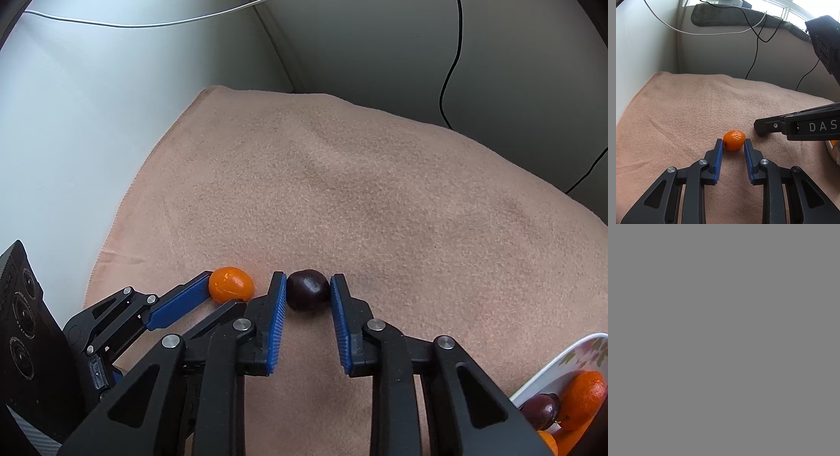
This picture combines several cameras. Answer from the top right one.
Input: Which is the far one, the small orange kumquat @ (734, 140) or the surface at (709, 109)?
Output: The surface at (709, 109) is further.
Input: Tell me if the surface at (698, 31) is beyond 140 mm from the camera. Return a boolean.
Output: True
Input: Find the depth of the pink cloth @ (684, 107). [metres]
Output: Estimated at 0.158 m.
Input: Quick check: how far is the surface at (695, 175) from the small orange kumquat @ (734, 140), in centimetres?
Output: About 6.3 cm, straight-line.
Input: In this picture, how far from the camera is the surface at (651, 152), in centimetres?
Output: I'd estimate 10.2 cm.
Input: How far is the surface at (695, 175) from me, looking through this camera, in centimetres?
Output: I'd say 6.1 cm.
